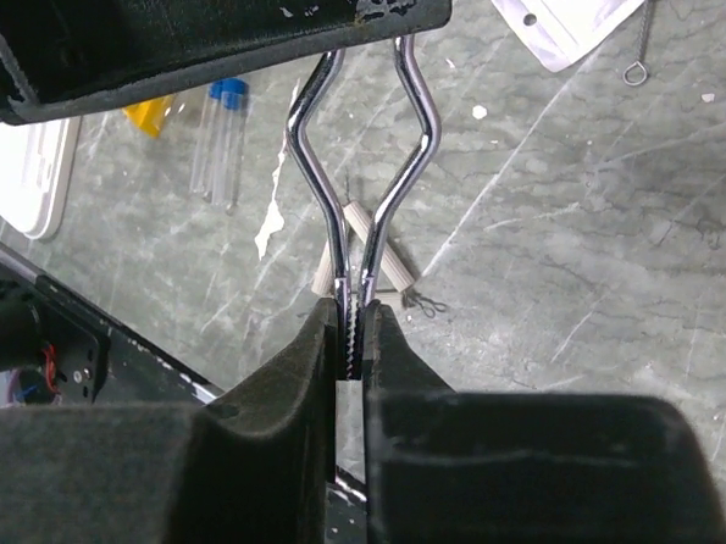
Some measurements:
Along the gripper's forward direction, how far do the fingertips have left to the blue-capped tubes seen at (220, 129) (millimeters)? 205
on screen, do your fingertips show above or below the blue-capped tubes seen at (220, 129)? below
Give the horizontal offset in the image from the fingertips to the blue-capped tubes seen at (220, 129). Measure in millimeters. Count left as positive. +102
